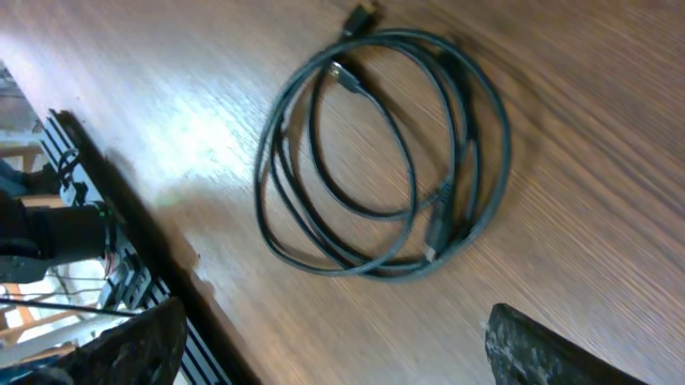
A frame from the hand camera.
To bring the tool in line with the coil at (x=263, y=183), nudge it left.
With respect to the gripper tips, the lateral displacement of the dark rack at (x=135, y=280) is 22.6 cm to the left.
